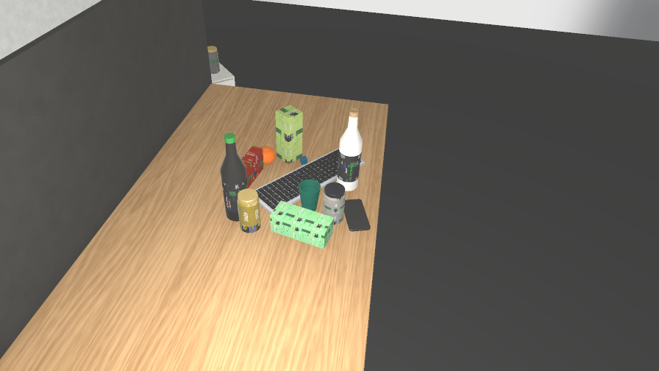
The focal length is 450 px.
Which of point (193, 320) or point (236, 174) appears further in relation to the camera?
point (236, 174)

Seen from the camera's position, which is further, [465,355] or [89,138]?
[465,355]

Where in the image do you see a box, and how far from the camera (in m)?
[301,224], 1.340 m

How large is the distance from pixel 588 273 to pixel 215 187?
2.090 meters

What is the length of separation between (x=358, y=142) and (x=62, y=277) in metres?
0.943

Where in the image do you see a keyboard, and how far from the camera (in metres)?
[292,179], 1.585 metres

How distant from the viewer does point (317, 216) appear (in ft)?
4.487

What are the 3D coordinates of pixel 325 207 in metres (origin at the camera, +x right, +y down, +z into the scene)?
(-0.013, 0.070, 1.404)

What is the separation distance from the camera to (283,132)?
5.273ft

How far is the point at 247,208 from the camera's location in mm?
1324

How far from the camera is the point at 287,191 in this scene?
1539mm

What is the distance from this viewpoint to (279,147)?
167.4 centimetres

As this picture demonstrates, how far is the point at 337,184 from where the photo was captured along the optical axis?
1.399 meters

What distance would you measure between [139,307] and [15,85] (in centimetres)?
60.2

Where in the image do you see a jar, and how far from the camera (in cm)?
(248,210), 133.1 cm

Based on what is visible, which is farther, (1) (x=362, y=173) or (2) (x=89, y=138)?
(1) (x=362, y=173)

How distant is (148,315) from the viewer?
3.796 feet

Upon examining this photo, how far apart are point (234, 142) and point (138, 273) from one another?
0.454 meters

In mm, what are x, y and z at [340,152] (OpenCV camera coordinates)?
(36, -112, 1497)

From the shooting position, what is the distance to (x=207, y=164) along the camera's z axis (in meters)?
1.652
